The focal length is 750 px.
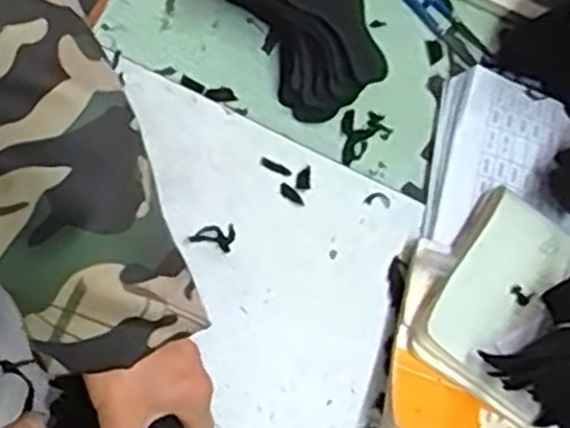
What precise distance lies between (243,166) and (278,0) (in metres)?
0.121

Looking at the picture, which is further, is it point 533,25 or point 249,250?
point 533,25

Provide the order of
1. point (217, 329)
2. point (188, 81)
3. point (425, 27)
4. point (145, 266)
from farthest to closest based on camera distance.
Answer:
1. point (425, 27)
2. point (188, 81)
3. point (217, 329)
4. point (145, 266)

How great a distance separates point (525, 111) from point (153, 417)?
0.389 metres

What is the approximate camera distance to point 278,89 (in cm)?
59.5

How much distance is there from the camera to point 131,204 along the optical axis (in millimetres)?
358

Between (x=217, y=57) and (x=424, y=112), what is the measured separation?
6.52 inches

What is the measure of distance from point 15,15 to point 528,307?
39.0 centimetres

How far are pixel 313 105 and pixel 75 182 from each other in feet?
0.901

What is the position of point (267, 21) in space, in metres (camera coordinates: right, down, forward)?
(-0.017, -0.148, 0.604)

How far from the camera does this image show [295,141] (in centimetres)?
57.9

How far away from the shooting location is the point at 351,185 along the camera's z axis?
0.579 meters

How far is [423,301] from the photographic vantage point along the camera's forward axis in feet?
1.796

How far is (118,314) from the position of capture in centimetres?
35.6

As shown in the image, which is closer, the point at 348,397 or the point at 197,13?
the point at 348,397

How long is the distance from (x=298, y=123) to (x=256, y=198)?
0.235 feet

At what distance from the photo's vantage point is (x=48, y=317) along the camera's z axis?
354mm

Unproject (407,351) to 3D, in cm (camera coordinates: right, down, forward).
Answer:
(7.9, 9.3, 53.4)

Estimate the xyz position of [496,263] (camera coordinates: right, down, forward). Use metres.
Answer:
(0.138, 0.035, 0.557)

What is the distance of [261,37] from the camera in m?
0.606

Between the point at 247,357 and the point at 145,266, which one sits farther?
the point at 247,357

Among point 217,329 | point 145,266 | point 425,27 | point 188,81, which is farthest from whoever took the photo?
point 425,27

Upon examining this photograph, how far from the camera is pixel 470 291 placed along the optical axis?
21.46 inches
